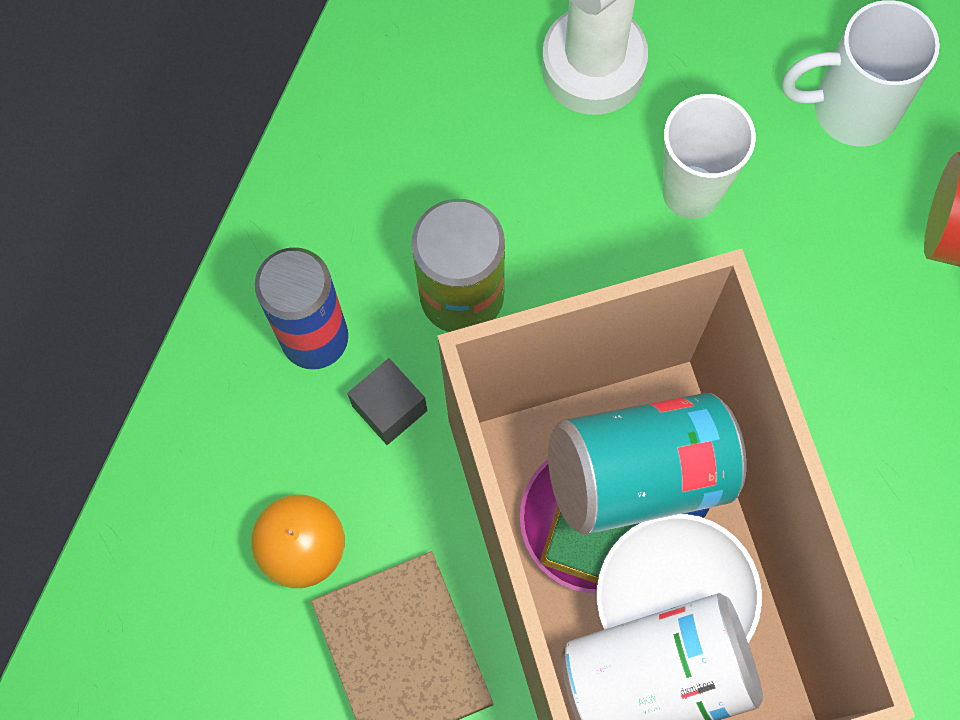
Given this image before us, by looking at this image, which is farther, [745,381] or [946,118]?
[946,118]

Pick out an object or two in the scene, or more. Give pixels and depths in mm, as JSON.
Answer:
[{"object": "mug", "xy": [881, 53], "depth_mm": 1174}]

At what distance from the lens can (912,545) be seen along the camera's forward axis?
109.9 centimetres

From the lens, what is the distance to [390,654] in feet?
3.46

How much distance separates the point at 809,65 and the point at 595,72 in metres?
0.17

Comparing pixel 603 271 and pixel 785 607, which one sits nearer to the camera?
pixel 785 607

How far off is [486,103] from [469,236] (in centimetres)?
20.4

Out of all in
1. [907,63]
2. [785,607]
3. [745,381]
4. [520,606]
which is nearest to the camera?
[520,606]

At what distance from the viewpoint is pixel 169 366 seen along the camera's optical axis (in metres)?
1.14

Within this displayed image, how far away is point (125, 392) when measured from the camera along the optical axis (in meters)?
1.88

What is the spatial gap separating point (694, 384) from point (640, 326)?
148 millimetres

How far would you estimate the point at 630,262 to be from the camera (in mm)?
1164

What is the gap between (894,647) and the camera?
1078 mm

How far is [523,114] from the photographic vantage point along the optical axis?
3.939ft

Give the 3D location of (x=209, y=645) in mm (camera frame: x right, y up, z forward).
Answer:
(-198, -209, 1084)

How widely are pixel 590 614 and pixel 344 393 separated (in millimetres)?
251

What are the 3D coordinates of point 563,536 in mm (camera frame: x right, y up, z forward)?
(58, -122, 1022)

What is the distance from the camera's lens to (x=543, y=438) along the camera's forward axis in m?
1.12
